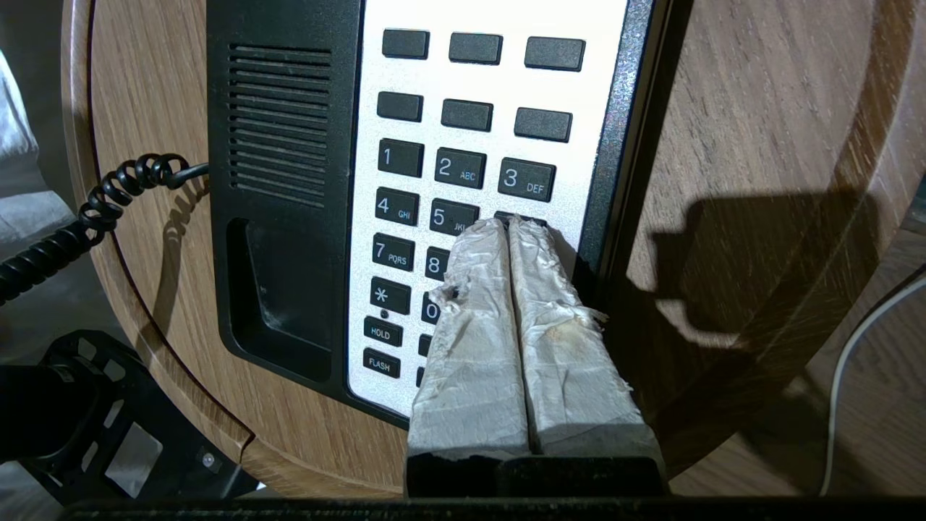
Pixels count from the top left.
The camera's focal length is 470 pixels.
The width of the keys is 1.0 centimeters.
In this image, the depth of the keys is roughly 13.8 centimeters.
